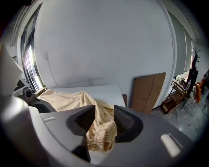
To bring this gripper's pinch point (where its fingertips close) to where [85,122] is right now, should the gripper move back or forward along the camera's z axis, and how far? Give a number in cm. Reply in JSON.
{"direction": "back", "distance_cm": 4.4}

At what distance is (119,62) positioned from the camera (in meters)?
0.450

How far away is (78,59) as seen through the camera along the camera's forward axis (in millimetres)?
438

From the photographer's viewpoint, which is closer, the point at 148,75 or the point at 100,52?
the point at 100,52

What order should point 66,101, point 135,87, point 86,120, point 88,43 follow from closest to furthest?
point 86,120, point 66,101, point 88,43, point 135,87

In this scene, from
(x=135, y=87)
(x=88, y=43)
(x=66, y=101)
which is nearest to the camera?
(x=66, y=101)

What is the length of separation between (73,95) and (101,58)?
395mm

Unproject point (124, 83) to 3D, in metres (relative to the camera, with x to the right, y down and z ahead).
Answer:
(0.232, 0.022, 0.548)

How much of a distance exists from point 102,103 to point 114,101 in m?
0.057

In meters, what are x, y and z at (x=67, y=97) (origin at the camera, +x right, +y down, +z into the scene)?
(-0.276, 0.117, 0.310)

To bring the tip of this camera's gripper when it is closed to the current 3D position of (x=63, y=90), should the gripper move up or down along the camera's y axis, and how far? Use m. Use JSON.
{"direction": "down", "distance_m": 0.043}

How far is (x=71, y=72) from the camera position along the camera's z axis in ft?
1.633

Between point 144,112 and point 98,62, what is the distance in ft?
4.078

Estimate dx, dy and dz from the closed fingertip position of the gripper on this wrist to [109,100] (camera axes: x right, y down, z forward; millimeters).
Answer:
(34, 35, 126)

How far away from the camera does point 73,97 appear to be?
30.0 centimetres

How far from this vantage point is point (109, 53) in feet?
1.370

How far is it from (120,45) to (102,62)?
0.774 ft

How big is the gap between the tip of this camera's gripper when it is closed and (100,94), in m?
0.182

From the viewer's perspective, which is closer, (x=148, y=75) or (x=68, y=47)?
(x=68, y=47)

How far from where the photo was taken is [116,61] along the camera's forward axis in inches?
17.72

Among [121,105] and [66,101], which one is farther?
[66,101]

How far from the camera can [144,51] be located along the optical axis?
15.20 inches

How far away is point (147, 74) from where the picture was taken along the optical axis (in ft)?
1.604

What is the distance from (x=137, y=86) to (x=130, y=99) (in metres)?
0.225

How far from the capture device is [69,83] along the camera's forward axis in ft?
1.846

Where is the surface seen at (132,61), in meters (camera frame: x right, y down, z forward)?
(0.286, -0.214, 0.440)

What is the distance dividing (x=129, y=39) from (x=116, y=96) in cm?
52.1
